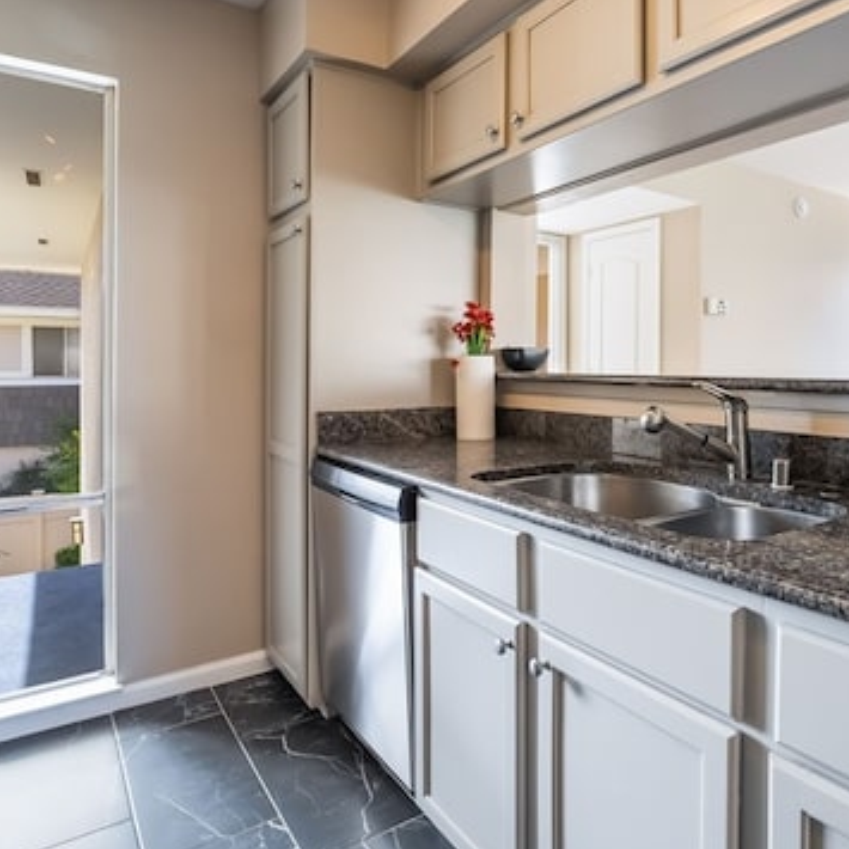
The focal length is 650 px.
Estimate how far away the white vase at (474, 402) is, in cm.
230.1
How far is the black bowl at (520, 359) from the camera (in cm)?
237.9
